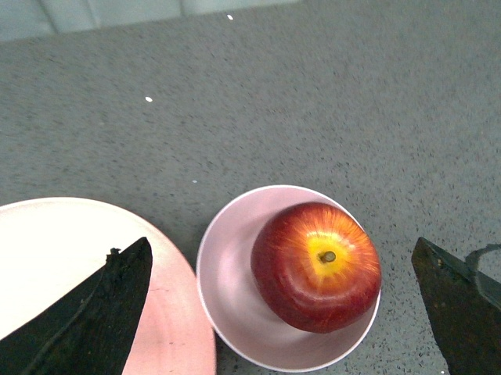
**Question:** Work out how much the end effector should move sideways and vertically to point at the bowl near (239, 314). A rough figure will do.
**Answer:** 2 centimetres to the left, 12 centimetres down.

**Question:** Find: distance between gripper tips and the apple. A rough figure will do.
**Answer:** 8 centimetres.

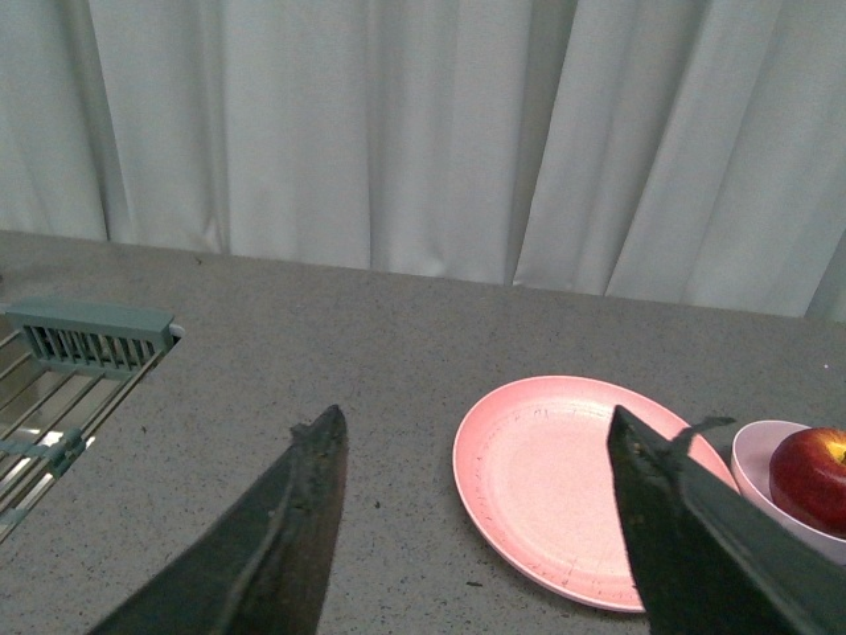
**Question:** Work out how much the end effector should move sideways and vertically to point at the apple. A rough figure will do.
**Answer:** 28 centimetres to the right, 22 centimetres down.

